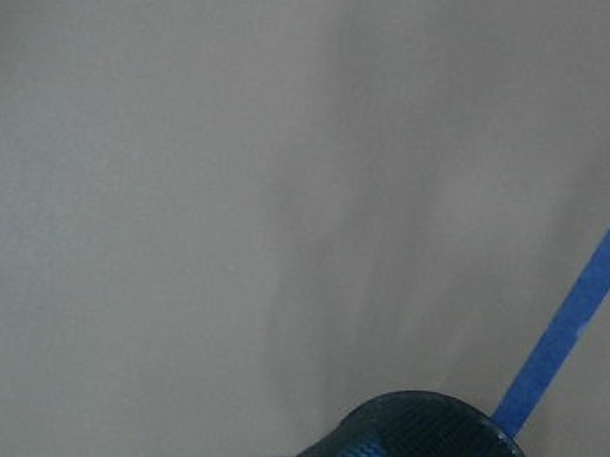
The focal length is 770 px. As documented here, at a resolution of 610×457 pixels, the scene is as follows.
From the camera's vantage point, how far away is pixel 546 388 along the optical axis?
0.252 metres

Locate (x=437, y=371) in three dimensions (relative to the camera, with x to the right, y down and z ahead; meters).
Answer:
(0.046, 0.050, 0.268)

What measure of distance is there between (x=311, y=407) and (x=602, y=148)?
13.9 centimetres

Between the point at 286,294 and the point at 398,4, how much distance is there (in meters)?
0.115

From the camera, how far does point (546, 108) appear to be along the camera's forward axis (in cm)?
25.0

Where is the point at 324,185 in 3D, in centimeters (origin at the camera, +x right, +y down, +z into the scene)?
(0.7, -1.6, 28.5)

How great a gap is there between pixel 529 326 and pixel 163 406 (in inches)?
6.07

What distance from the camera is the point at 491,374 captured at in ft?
0.853

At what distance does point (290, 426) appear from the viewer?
0.295m

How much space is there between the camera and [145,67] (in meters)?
0.319

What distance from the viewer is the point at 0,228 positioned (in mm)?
358

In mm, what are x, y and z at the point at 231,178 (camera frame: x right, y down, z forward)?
(-29, -20, 302)

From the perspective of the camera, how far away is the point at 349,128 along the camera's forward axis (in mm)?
280

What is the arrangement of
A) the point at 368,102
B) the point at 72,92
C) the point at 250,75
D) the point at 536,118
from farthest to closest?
the point at 72,92, the point at 250,75, the point at 368,102, the point at 536,118

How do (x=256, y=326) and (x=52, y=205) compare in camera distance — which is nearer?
(x=256, y=326)

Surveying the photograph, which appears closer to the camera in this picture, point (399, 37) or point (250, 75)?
point (399, 37)

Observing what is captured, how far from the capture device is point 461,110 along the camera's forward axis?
0.859ft

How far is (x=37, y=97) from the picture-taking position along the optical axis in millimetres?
346

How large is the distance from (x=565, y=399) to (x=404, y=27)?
13.8 centimetres

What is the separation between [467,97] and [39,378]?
0.747ft

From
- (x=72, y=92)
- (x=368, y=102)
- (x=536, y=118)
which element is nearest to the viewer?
(x=536, y=118)

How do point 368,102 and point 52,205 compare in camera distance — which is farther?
point 52,205

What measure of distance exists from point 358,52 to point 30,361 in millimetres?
205
